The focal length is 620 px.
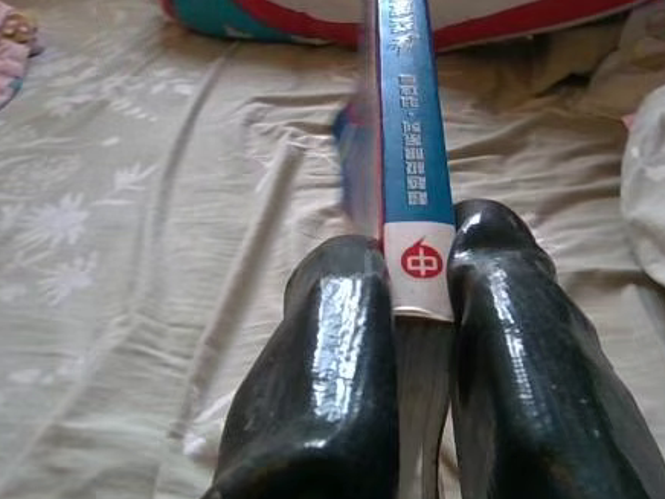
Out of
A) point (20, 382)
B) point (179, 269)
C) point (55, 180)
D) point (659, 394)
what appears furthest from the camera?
point (55, 180)

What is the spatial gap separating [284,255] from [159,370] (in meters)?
0.17

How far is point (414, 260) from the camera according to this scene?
87 millimetres

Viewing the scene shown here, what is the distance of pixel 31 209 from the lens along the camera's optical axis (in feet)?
2.50

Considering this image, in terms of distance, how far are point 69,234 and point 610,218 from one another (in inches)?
23.41

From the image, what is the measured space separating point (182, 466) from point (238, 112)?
538 mm

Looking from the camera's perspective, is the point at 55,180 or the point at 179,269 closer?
the point at 179,269

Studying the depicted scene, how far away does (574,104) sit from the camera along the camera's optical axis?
771 mm

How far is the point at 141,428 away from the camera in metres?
0.50

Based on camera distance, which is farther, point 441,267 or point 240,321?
point 240,321

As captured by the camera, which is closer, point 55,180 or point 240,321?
point 240,321

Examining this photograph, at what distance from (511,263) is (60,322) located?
1.986 feet

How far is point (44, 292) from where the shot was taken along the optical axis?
64.4 cm

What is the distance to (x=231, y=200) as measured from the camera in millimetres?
724

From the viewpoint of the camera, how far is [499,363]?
0.207 feet

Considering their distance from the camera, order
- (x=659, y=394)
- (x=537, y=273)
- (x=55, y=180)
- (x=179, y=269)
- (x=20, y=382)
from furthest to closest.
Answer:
(x=55, y=180) > (x=179, y=269) > (x=20, y=382) > (x=659, y=394) > (x=537, y=273)

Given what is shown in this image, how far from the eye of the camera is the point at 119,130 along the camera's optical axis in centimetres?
88.2

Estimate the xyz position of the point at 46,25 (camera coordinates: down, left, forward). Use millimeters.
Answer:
(-431, 547, 1214)

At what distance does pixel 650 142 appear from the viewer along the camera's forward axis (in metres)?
0.58

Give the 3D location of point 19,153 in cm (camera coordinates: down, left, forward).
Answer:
(-13.1, 42.5, 86.7)

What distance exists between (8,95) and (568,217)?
0.86m

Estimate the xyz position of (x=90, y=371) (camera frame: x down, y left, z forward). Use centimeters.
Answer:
(10.6, 20.8, 54.8)

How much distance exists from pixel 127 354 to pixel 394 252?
1.689ft
